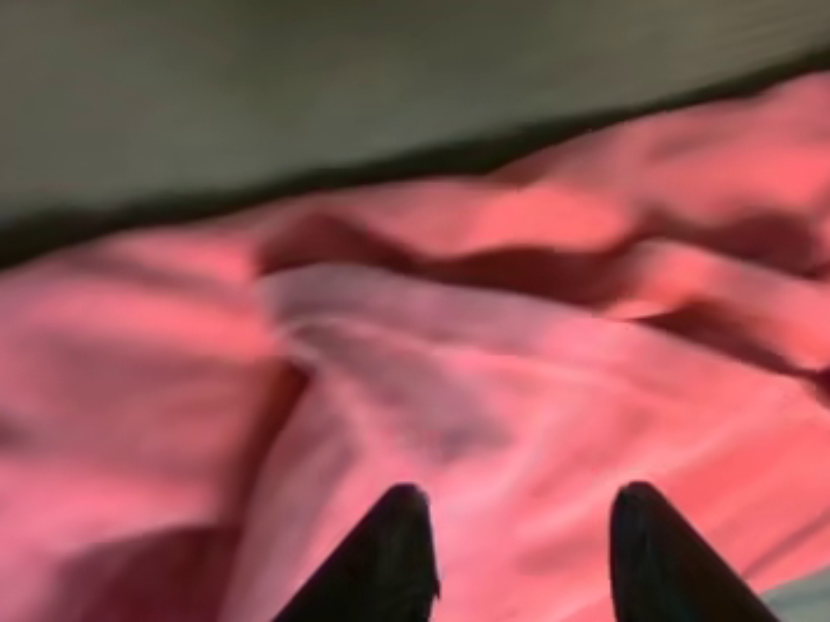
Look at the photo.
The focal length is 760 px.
After going 0.16 m forward, am I still short of the red cloth located at (468, 347)?
[a] Yes [b] No
b
From the wrist camera, does the red cloth located at (468, 347) show up left or right of the gripper?
[a] right [b] left
b
